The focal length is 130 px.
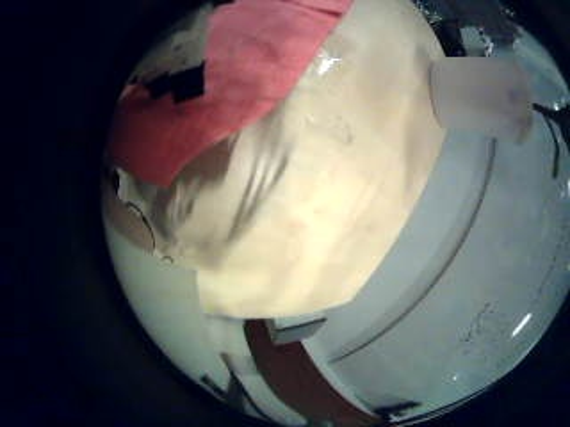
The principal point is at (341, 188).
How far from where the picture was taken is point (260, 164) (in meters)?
0.106

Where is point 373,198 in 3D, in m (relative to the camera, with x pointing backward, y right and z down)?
(-0.204, 0.049, 0.016)

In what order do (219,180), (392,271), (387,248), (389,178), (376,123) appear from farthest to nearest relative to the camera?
1. (392,271)
2. (387,248)
3. (389,178)
4. (376,123)
5. (219,180)

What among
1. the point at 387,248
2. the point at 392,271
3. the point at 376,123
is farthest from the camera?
the point at 392,271

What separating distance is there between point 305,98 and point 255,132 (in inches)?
2.12

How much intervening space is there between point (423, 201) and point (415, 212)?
72mm

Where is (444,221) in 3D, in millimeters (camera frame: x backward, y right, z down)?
(-566, 524, 172)

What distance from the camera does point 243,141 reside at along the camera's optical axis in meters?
0.091

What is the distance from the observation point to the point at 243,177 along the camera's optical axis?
10.0 centimetres

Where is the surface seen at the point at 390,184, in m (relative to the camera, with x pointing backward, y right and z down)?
(-0.218, 0.083, -0.007)

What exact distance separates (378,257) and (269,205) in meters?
0.283

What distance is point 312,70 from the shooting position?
97 millimetres

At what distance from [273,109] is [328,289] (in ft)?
1.030

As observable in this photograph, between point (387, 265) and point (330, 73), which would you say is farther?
point (387, 265)

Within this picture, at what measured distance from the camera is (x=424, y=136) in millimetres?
234

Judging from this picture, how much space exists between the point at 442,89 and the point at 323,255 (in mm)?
362

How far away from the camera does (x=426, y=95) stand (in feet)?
0.653

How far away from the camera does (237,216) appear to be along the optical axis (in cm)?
10.7

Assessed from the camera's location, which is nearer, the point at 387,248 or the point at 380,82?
the point at 380,82

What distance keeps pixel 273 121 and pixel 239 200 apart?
0.253 feet

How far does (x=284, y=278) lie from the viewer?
6.43 inches

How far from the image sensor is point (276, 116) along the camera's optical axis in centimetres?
9.9

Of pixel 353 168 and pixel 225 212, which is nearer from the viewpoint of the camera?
pixel 225 212
